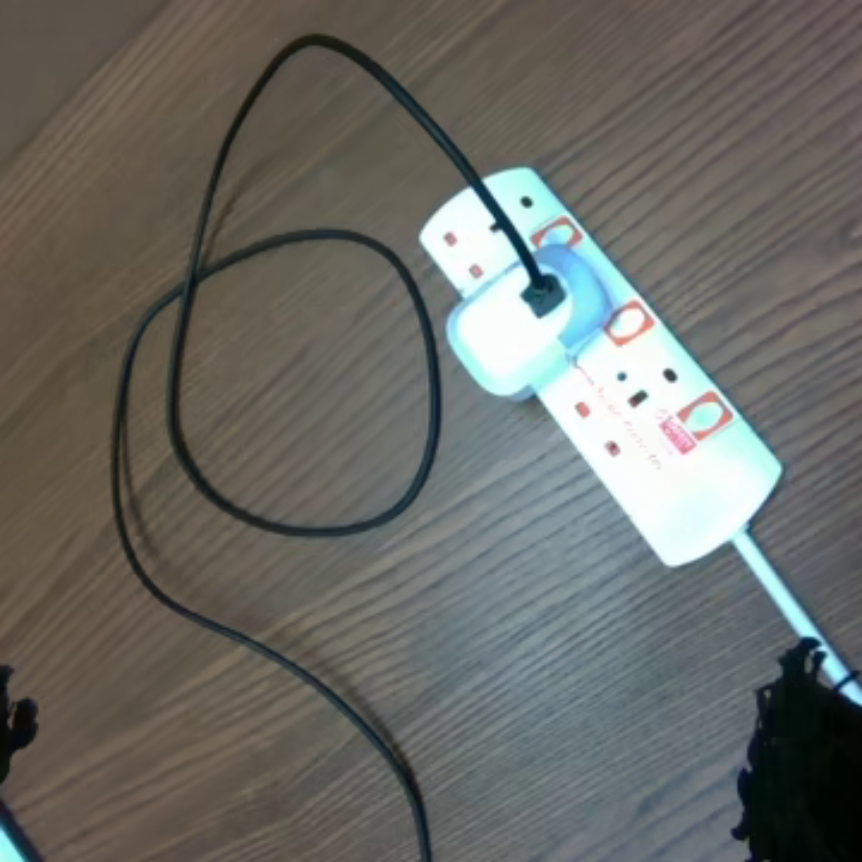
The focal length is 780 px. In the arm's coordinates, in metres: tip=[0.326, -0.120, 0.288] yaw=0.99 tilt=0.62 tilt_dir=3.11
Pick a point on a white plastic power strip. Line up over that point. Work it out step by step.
White plastic power strip: at (688, 468)
Spot straight below the gripper: (602, 553)
Error right in the picture ≈ 0.039 m
Error up in the picture ≈ 0.040 m
Picture right, in the arm's axes = (cos(yaw), sin(yaw)) = (cos(0.99), sin(0.99)) = (0.549, 0.836)
Picture up, in the arm's axes = (-sin(yaw), cos(yaw)) = (-0.836, 0.549)
Move = error right × picture right + error up × picture up = 0.039 × (0.549, 0.836) + 0.040 × (-0.836, 0.549) = (-0.012, 0.055) m
Goal = tip + move = (0.326, -0.120) + (-0.012, 0.055) = (0.314, -0.065) m
Length of the move = √((-0.012)² + 0.055²) = 0.056 m
Already lined up (within 0.02 m)? 0.056 ≥ 0.02, so no
